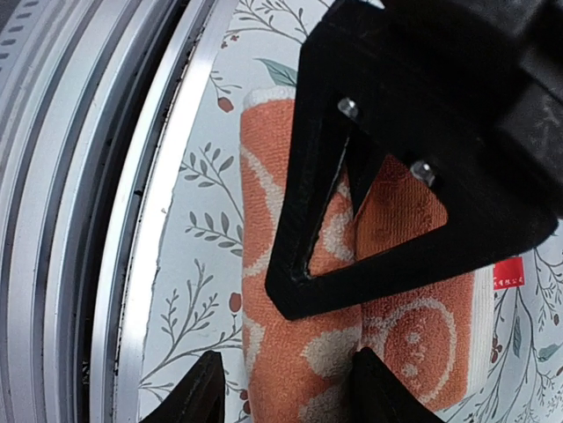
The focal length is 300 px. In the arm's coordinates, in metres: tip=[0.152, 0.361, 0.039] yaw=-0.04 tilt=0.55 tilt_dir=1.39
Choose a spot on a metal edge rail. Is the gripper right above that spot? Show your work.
Metal edge rail: at (133, 221)
Where the gripper would land: (286, 362)
Error right in the image ≈ -0.074 m
Error up in the image ≈ 0.052 m
Image right, in the arm's axes = (cos(yaw), sin(yaw)) = (cos(-0.04), sin(-0.04)) = (0.999, -0.040)
Image up, in the arm's axes = (-sin(yaw), cos(yaw)) = (0.040, 0.999)
Move = error right × image right + error up × image up = -0.074 × (0.999, -0.040) + 0.052 × (0.040, 0.999) = (-0.072, 0.055) m
New position = tip + move = (0.152, 0.361) + (-0.072, 0.055) = (0.080, 0.416) m
Distance to move = √((-0.072)² + 0.055²) = 0.091 m
Lined up (within 0.02 m)? 0.091 ≥ 0.02, so no
